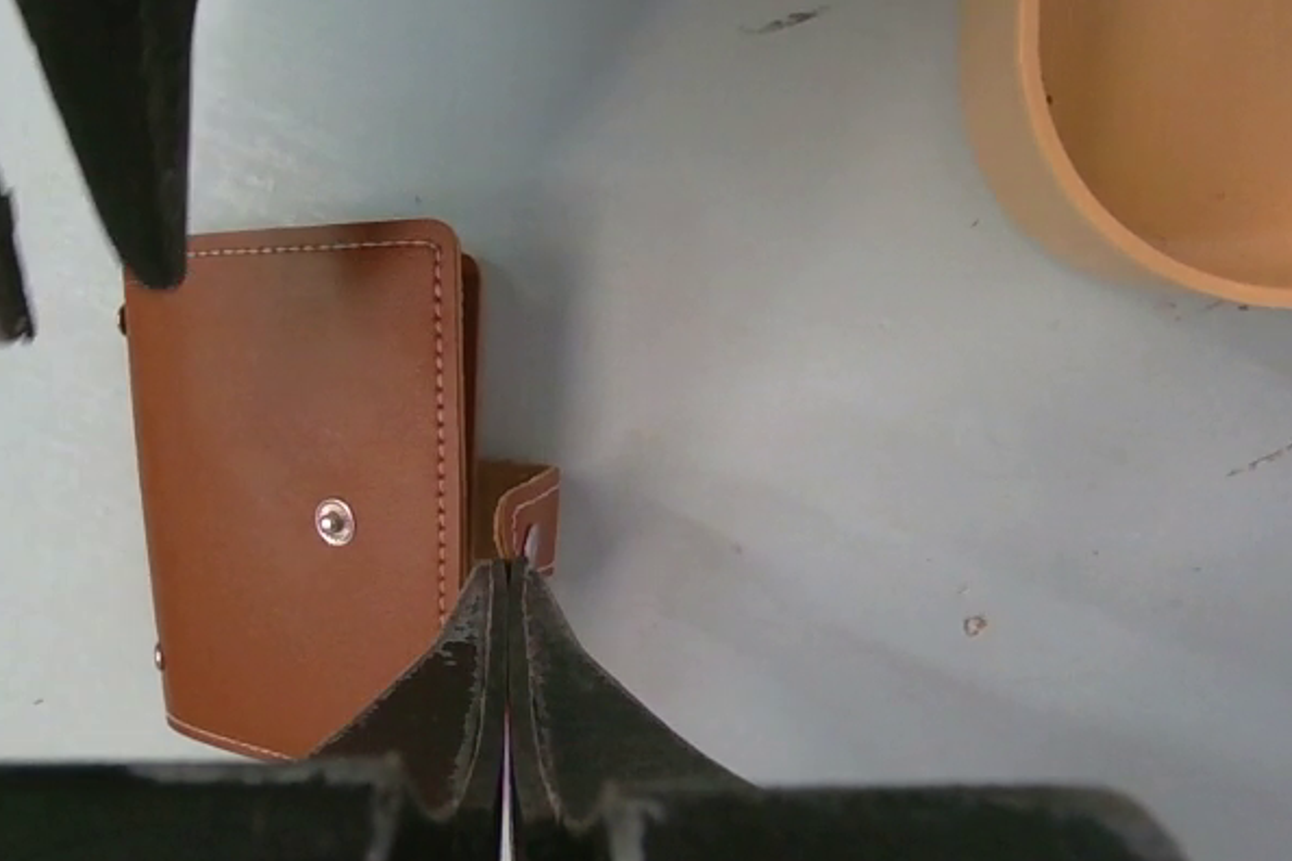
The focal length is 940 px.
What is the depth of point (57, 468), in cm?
21.3
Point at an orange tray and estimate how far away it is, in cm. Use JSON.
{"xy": [1197, 90], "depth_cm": 14.9}
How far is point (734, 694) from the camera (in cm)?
19.1
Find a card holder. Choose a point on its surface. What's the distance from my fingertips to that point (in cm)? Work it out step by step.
Where the fingertips would meet: at (507, 587), depth ≈ 14.9 cm
Card holder: at (327, 507), depth ≈ 16.9 cm
Ahead = object depth - fingertip depth = 16.9 - 14.9 = 2.0 cm
Right of the fingertips ≈ -3.3 cm
Down from the fingertips ≈ -1.2 cm
Straight-line distance = sqrt(ahead^2 + right^2 + down^2) = sqrt(2.0^2 + (-3.3)^2 + (-1.2)^2) = 4.0 cm
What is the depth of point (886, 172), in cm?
16.4
